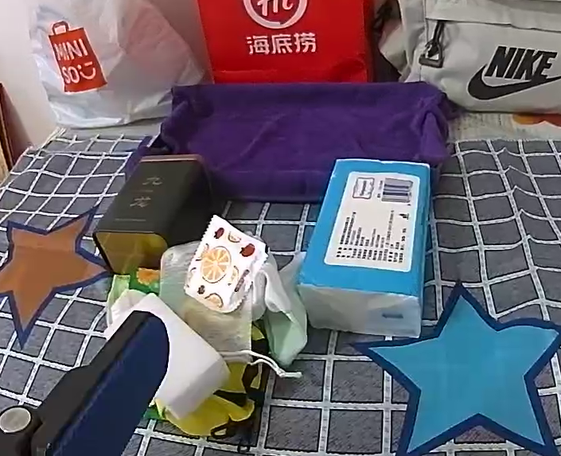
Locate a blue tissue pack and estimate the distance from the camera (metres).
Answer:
(372,239), 0.372 metres

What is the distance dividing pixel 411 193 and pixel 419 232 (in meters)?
0.047

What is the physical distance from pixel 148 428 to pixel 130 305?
0.094m

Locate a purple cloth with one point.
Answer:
(301, 135)

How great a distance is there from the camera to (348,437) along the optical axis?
1.029 ft

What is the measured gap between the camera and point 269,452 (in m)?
0.316

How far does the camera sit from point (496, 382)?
0.313 m

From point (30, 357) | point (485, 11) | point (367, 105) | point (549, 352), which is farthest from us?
point (367, 105)

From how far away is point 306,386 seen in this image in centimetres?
34.7

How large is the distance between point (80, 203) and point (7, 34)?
53.9 centimetres

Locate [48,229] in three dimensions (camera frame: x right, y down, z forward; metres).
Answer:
(-0.274, 0.008, 0.531)

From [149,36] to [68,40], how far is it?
0.377ft

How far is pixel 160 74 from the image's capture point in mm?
647

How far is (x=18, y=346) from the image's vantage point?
1.341 ft

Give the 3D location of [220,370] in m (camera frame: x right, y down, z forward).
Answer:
(-0.041, 0.092, 0.308)

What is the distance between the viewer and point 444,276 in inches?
15.96

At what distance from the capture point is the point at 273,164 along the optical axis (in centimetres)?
56.0

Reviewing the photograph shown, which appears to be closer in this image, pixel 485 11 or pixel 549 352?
pixel 549 352

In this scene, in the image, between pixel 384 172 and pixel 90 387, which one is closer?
pixel 90 387
